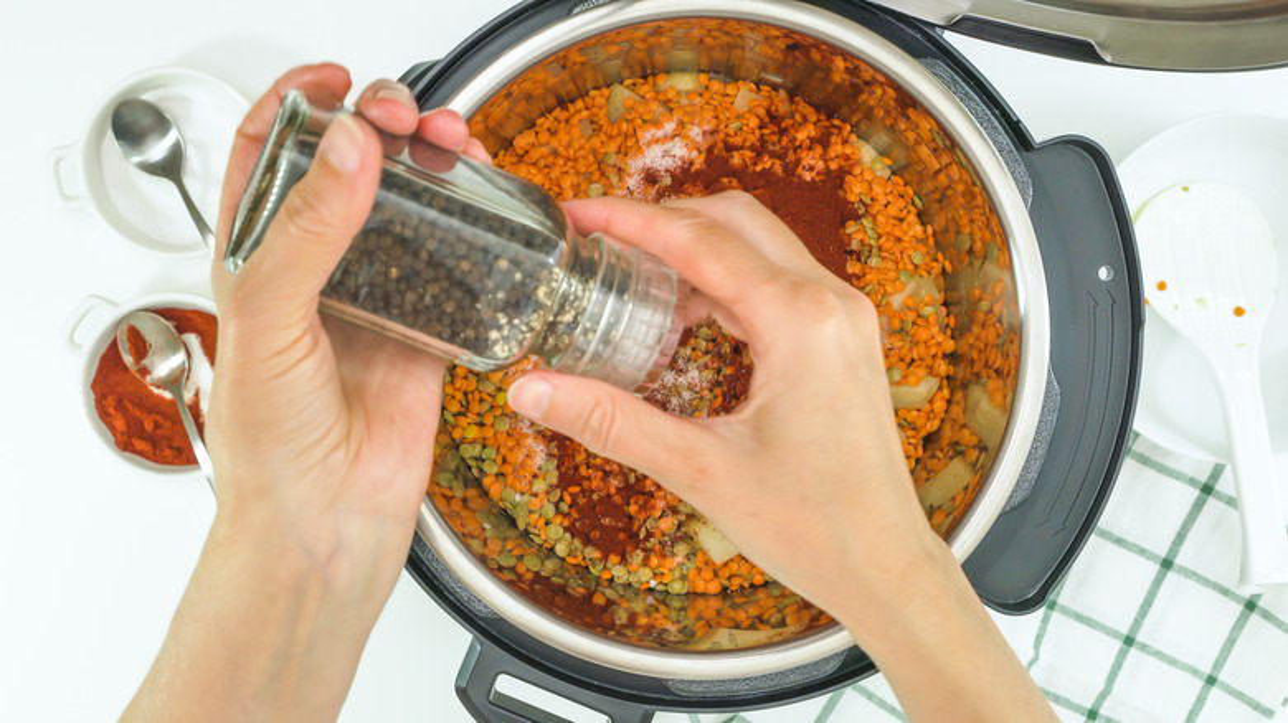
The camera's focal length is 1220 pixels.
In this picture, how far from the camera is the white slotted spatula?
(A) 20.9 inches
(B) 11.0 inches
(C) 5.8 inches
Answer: A
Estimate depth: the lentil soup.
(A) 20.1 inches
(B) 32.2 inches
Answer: A
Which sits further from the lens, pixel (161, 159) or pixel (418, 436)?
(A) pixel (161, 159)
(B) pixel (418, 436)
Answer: A
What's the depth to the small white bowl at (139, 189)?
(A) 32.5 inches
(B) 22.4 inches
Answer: B
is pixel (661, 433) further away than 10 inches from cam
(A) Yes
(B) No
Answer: A
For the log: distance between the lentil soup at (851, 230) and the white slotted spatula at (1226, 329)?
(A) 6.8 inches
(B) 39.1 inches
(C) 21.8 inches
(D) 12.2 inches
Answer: A
